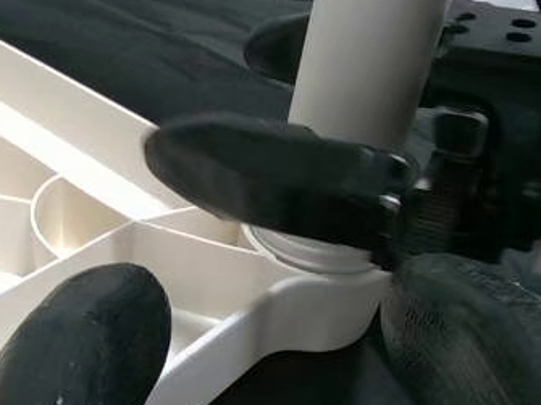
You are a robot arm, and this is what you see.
**Question:** How far from the camera would you say the surface at (31, 220) is? No need to be exact.
**Answer:** That's 8 in.

**Question:** Would you say the surface at (225, 137) lies more than 8 in from where the camera is?
**Answer:** No

**Question:** Estimate the distance between the camera and the surface at (482, 118). No need to be exact.
**Answer:** Around 6 in.

**Question:** Straight-line distance, the surface at (482, 118) to the surface at (31, 220)? No need to be exact.
**Answer:** That's roughly 5 in.

**Question:** For this photo, is the surface at (317, 202) or the surface at (514, 325) closer to the camera?
**Answer:** The surface at (514, 325) is closest.

